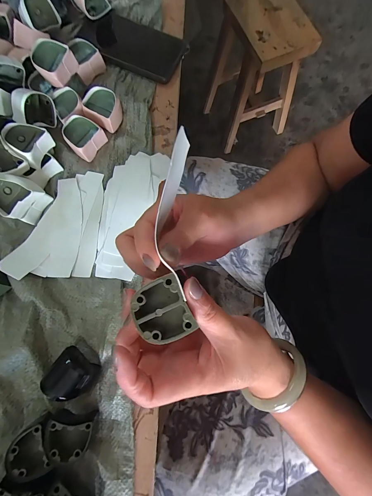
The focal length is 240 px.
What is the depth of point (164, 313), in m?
0.17
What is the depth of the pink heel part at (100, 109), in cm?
33.9
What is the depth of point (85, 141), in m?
0.32
